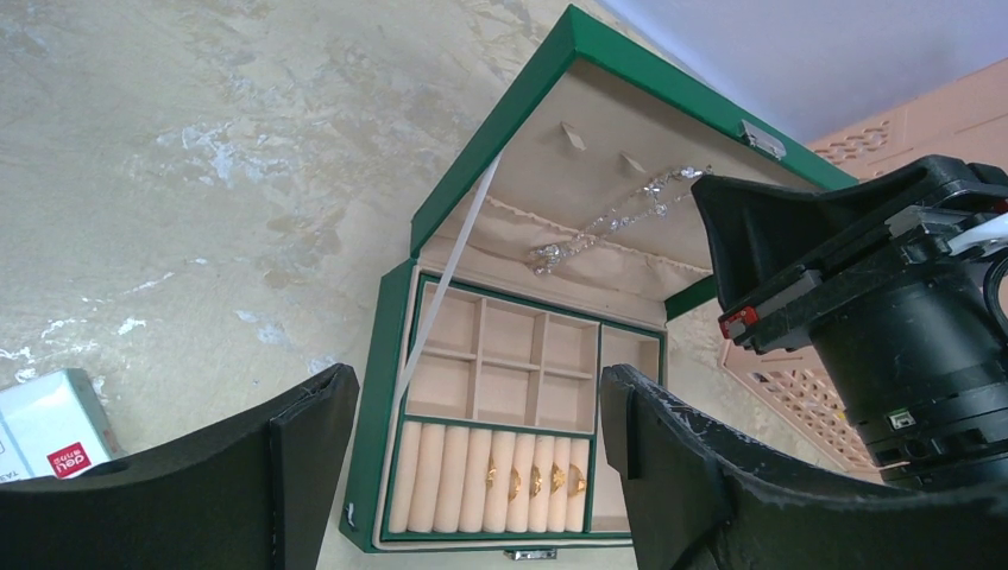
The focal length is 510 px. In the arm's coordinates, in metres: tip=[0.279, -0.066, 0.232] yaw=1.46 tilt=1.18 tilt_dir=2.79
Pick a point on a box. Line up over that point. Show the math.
Box: pixel (480, 472)
Going straight down, the gripper lands at: (323, 408)
Offset right in the picture ≈ 0.088 m
Offset up in the picture ≈ -0.039 m
Picture right, in the arm's axes = (cos(yaw), sin(yaw)) = (cos(1.46), sin(1.46)) = (0.111, 0.994)
Picture up, in the arm's axes = (-sin(yaw), cos(yaw)) = (-0.994, 0.111)
Move = offset right × picture right + offset up × picture up = 0.088 × (0.111, 0.994) + (-0.039) × (-0.994, 0.111) = (0.049, 0.083) m
Goal = tip + move = (0.279, -0.066) + (0.049, 0.083) = (0.328, 0.017) m
Distance to move = √(0.049² + 0.083²) = 0.096 m
Lined up to begin with (within 0.02 m)? 0.096 ≥ 0.02, so no
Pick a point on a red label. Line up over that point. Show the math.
Red label: pixel (68, 462)
Going straight down, the gripper lands at: (323, 408)
Offset right in the picture ≈ -0.119 m
Offset up in the picture ≈ -0.030 m
Picture right, in the arm's axes = (cos(yaw), sin(yaw)) = (cos(1.46), sin(1.46)) = (0.111, 0.994)
Picture up, in the arm's axes = (-sin(yaw), cos(yaw)) = (-0.994, 0.111)
Move = offset right × picture right + offset up × picture up = -0.119 × (0.111, 0.994) + (-0.030) × (-0.994, 0.111) = (0.017, -0.122) m
Goal = tip + move = (0.279, -0.066) + (0.017, -0.122) = (0.296, -0.188) m
Distance to move = √(0.017² + (-0.122)²) = 0.123 m
Lined up to begin with (within 0.02 m)? 0.123 ≥ 0.02, so no
